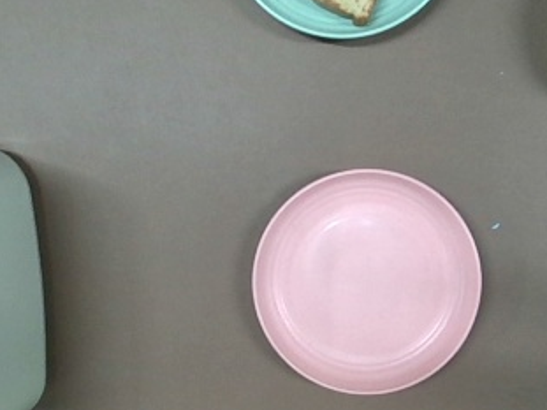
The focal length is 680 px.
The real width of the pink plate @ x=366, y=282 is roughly 200 millimeters.
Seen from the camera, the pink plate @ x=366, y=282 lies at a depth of 613 millimeters.
